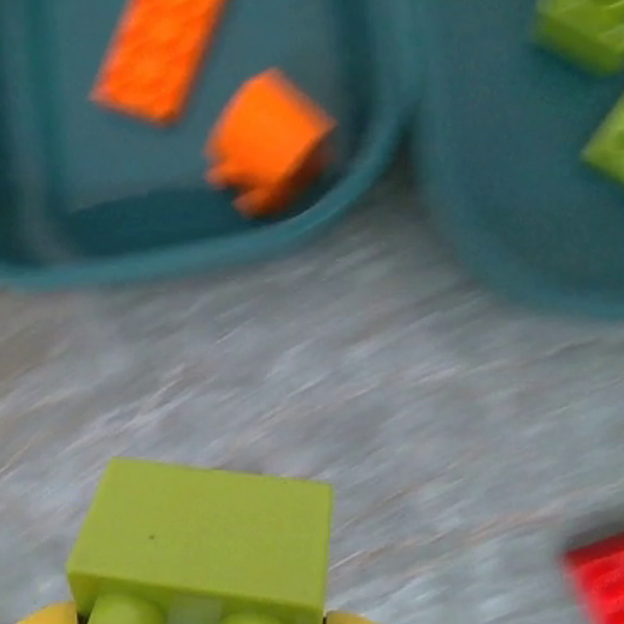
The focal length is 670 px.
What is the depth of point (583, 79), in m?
0.236
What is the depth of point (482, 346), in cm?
24.3
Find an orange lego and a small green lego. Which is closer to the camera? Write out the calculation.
Orange lego: pixel (166, 26), depth ≈ 26.0 cm
Small green lego: pixel (595, 29), depth ≈ 21.7 cm
Depths: 21.7 < 26.0
Answer: small green lego
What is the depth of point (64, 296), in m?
0.278
